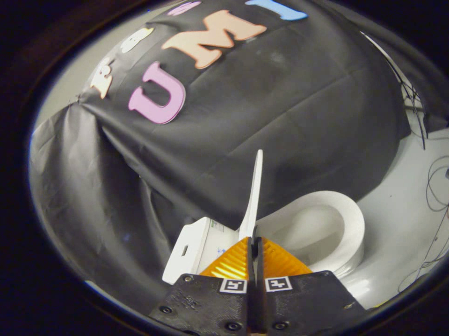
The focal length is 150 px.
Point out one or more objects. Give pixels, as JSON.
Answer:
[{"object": "tank", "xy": [197, 247]}, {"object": "toilet bowl", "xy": [328, 229]}]

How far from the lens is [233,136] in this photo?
0.54m

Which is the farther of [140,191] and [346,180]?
[140,191]

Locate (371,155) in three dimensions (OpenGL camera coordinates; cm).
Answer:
(60.6, 7.0, -40.5)

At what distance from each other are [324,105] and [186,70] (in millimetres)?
539

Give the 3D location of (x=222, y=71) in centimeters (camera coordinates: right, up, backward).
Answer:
(-3.2, 39.1, -43.0)

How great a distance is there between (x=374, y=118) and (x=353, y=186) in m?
0.37

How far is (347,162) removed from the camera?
45.5cm

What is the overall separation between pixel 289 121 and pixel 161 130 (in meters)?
0.52

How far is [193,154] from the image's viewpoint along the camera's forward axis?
61.0 cm

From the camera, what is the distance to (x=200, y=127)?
1.799ft

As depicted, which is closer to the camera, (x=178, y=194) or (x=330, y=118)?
(x=330, y=118)

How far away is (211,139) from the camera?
0.56 metres

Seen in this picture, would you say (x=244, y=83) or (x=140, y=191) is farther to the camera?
(x=140, y=191)

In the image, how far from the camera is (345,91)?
1.117ft

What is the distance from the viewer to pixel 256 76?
16.23 inches

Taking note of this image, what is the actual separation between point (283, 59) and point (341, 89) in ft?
0.81

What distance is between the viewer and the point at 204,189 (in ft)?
2.23
